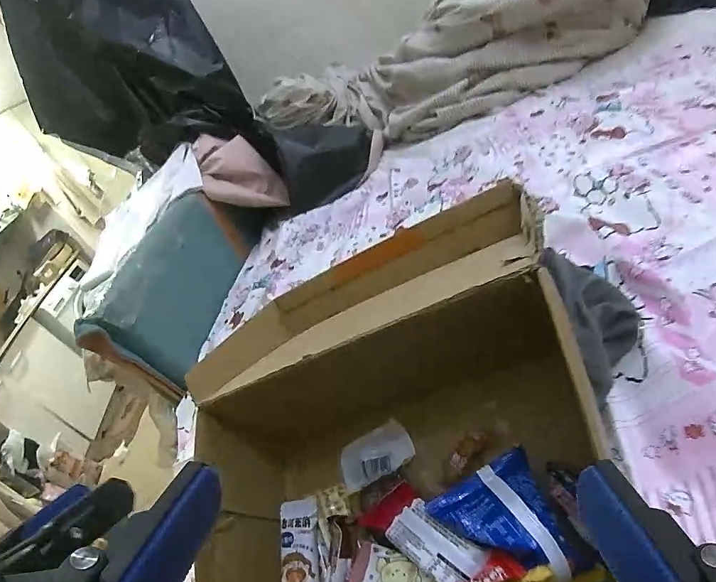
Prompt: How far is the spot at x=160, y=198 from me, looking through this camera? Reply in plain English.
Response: Somewhere near 94.6 cm.

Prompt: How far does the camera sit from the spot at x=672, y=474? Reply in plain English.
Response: The camera is 20.5 cm from the spot at x=672, y=474.

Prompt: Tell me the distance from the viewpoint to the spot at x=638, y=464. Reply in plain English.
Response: Looks like 22.6 cm.

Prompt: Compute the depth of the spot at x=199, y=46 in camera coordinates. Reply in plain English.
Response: 101.1 cm or so.

